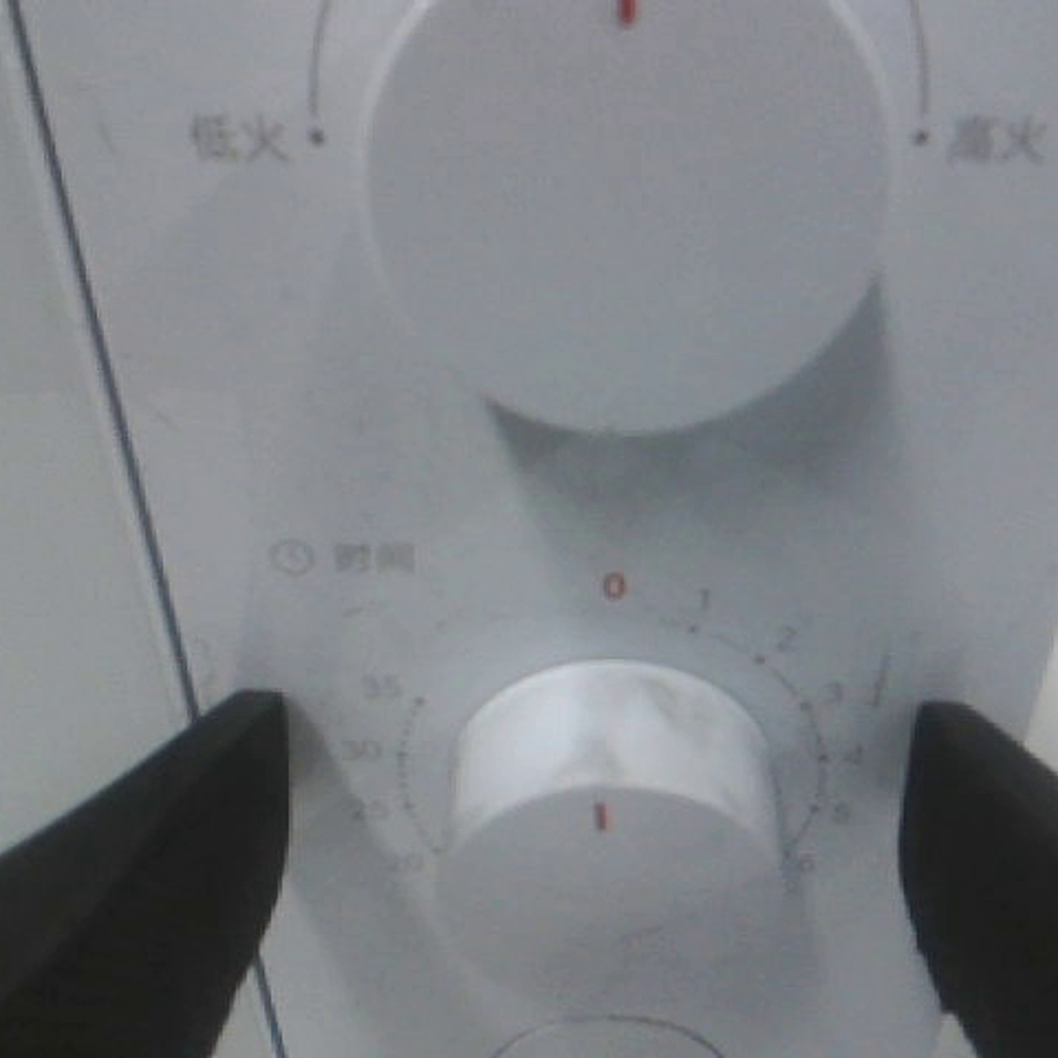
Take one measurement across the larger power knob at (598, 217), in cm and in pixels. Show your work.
Actual size ≈ 3.5 cm
Opposite edges: (371, 217), (882, 217)
Apparent size = 882 - 371 = 511 px
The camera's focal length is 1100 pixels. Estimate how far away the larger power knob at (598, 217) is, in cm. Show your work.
Depth = focal length × actual size / apparent size = 1100 × 3.5 / 511 = 7.5 cm
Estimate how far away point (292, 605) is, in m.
0.113
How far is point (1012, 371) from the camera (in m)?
0.100
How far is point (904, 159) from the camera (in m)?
0.090
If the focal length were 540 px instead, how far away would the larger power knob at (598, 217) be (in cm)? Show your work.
Depth = focal length × actual size / apparent size = 540 × 3.5 / 511 = 3.7 cm
